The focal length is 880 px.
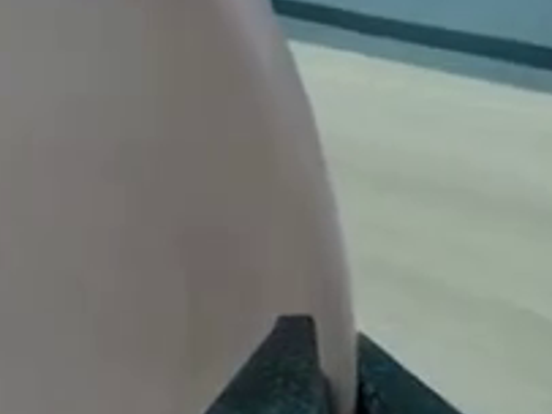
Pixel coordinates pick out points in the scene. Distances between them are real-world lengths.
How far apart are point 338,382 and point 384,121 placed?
0.296 meters

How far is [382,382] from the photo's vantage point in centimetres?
8.6

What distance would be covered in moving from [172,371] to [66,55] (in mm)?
49

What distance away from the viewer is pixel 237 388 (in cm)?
8.5

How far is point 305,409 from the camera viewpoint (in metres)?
0.079

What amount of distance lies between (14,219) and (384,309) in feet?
0.602

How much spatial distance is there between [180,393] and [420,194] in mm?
222

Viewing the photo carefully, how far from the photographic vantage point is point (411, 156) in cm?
36.0

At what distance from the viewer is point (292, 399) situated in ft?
0.266

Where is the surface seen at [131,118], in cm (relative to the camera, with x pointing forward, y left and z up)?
(12.4, 2.1, 1.3)

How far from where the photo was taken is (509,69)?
1.841m

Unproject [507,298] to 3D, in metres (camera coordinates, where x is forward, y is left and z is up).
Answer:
(0.297, -0.076, -0.030)

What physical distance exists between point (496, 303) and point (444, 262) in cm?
2.6

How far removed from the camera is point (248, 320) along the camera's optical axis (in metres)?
0.119

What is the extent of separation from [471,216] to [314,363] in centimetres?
24.4

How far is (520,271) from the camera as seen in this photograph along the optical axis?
30.4 cm

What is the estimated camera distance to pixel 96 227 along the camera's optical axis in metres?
0.136

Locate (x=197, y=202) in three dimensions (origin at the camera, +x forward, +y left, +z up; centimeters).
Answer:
(12.0, 1.1, 0.1)
